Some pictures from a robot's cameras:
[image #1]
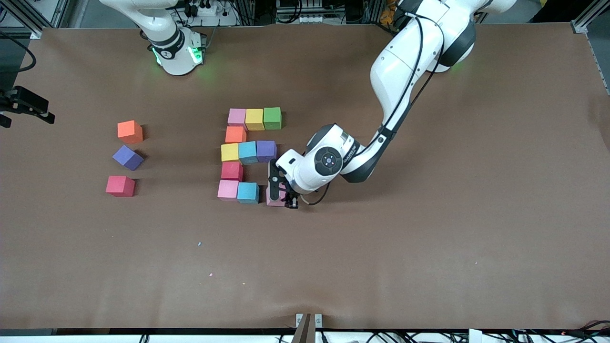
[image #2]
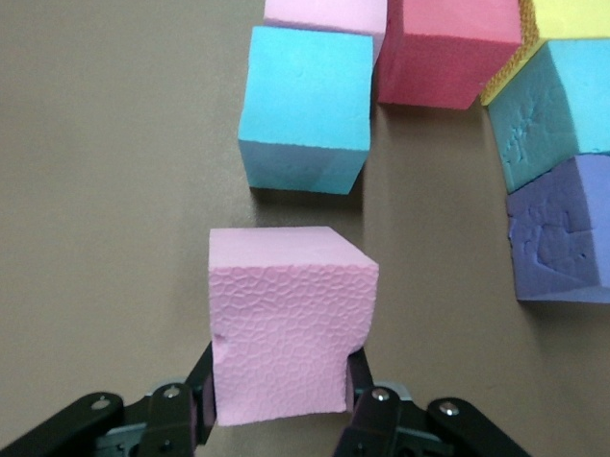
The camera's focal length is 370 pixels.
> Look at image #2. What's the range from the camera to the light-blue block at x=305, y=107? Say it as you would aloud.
Seventeen centimetres
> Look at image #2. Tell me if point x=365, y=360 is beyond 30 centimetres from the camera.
Nope
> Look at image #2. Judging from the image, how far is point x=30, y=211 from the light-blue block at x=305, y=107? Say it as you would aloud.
Seventeen centimetres
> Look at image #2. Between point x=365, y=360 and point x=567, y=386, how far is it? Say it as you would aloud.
Fourteen centimetres
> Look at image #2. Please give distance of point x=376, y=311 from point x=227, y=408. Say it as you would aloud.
Ten centimetres
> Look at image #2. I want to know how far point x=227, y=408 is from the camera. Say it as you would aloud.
Thirteen centimetres
